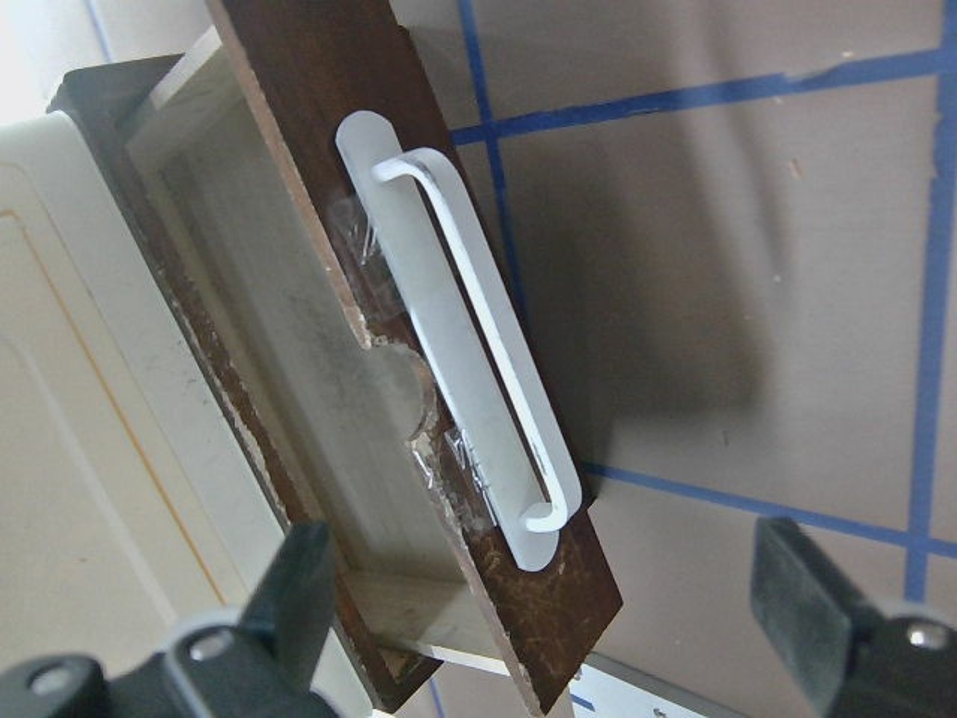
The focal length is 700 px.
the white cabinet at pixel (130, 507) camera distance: 29.9 centimetres
